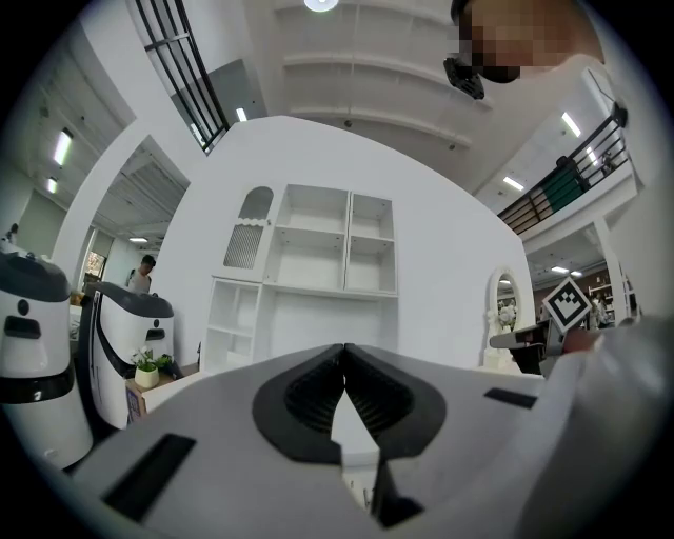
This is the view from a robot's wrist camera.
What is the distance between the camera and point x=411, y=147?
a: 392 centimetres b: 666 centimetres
a
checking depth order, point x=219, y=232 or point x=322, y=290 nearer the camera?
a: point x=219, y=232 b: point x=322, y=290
b
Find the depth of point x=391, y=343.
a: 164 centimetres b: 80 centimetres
b
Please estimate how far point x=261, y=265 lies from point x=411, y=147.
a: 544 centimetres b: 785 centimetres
a
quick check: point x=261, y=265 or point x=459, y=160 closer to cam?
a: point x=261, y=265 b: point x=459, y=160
a
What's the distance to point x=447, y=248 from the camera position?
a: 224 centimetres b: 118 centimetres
b
